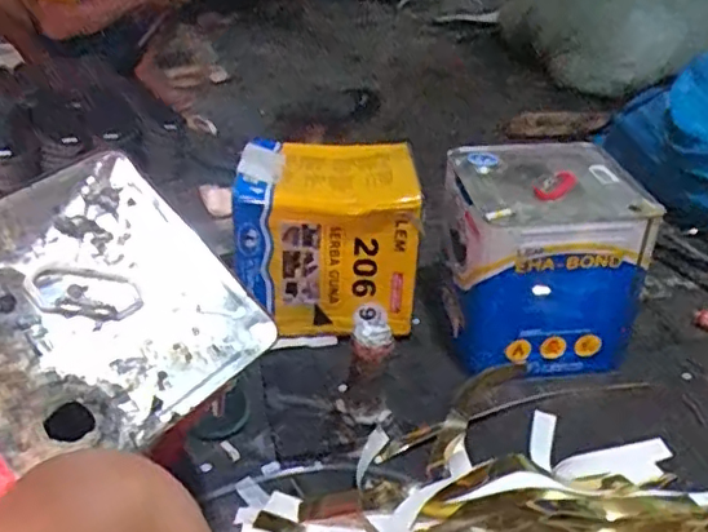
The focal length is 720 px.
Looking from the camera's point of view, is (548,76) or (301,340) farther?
(548,76)

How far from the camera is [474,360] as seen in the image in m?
0.975

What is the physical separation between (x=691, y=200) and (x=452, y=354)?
0.613 metres

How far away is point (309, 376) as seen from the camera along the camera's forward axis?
0.910 metres

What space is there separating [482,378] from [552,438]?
0.116 metres

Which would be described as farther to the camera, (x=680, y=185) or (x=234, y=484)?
(x=680, y=185)

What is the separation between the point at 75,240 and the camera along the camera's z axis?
59.6 centimetres

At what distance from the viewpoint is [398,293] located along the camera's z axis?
1007 millimetres

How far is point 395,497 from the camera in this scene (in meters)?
0.778

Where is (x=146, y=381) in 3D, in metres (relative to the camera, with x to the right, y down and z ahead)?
(-0.161, 0.090, 0.557)

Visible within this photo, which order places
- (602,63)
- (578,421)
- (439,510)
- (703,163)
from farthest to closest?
(602,63), (703,163), (578,421), (439,510)

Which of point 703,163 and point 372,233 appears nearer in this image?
point 372,233

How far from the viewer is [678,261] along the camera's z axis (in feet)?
4.198

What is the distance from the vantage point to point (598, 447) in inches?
35.80

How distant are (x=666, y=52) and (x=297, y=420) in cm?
166.1

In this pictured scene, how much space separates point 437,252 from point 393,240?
0.208ft

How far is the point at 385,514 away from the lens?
0.763 meters

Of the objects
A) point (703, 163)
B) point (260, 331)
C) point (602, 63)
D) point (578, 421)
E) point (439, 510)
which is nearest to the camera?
point (260, 331)

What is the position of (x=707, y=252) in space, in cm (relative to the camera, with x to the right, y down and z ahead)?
(62.8, -2.4, 127.6)

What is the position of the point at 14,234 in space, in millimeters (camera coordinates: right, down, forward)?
(-270, -25, 572)

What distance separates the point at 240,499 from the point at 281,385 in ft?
0.466

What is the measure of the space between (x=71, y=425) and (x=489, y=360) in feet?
1.976

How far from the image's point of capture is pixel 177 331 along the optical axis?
1.928ft
